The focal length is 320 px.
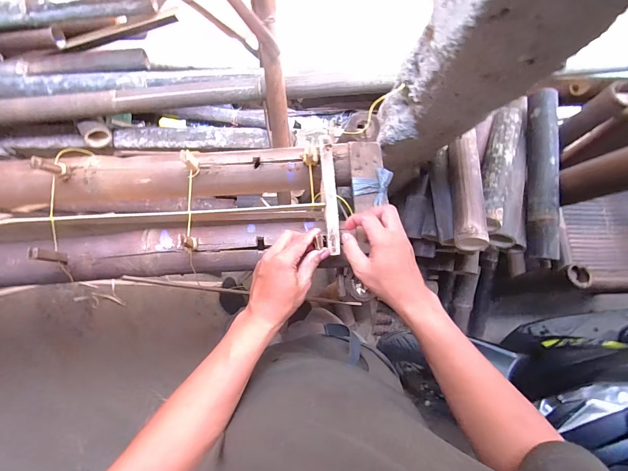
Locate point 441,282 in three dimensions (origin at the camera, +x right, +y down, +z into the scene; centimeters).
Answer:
(56.7, 20.9, 142.2)

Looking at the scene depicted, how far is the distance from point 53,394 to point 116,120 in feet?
4.26

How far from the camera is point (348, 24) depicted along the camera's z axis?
107.8 cm

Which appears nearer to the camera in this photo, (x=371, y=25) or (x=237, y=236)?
(x=237, y=236)

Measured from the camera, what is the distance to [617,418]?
0.61 metres

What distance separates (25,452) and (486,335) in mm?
2098

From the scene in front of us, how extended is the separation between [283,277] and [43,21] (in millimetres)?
1163

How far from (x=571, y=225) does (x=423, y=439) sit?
1372mm

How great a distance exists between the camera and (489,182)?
0.78m

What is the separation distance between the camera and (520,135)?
0.85m

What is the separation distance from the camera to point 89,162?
1.619ft

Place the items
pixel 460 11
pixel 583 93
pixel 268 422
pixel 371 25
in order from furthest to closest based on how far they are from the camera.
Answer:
pixel 583 93, pixel 371 25, pixel 460 11, pixel 268 422

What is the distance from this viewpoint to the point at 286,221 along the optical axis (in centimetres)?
52.4

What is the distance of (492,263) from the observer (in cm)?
134.7

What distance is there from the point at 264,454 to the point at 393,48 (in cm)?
116.8

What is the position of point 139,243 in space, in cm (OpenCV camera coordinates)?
(-26.2, 1.3, 48.2)

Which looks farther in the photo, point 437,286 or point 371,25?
point 437,286

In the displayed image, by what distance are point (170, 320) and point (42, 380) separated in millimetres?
590

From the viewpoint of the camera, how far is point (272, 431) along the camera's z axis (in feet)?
1.00

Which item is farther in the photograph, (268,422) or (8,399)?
(8,399)

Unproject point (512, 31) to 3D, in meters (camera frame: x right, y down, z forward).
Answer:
(0.240, -0.246, 0.387)

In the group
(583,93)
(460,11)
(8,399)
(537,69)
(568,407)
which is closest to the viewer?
(460,11)

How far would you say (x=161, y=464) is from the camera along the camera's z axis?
30.9 cm
